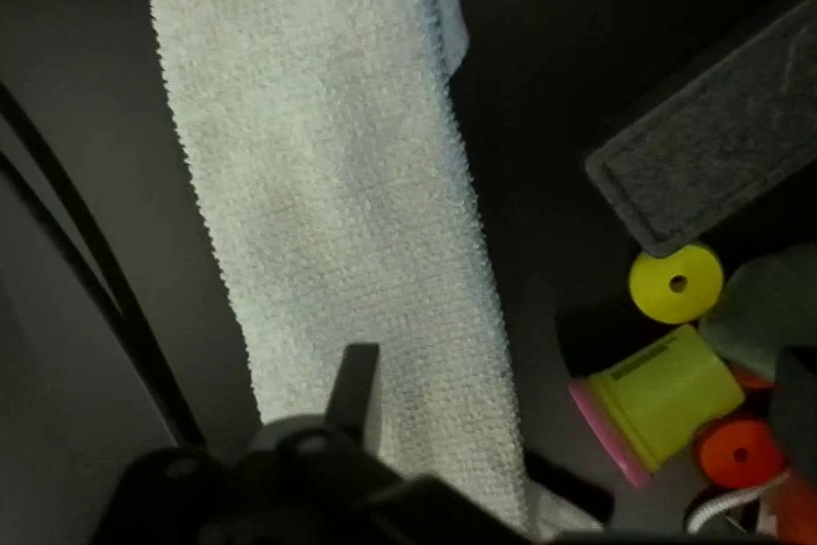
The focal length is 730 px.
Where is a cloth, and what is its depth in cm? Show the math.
Location: (336, 163)
Edge pixels: (220, 267), (476, 202)
Apparent size = sqrt((476 - 220)^2 + (267 - 202)^2) = 264 px
Physical size ≈ 10.7 cm
Depth = focal length * physical size / apparent size = 730 * 10.7 / 264 = 29.6 cm
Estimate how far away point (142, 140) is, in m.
0.305
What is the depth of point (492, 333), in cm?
28.4
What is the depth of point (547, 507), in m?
0.340
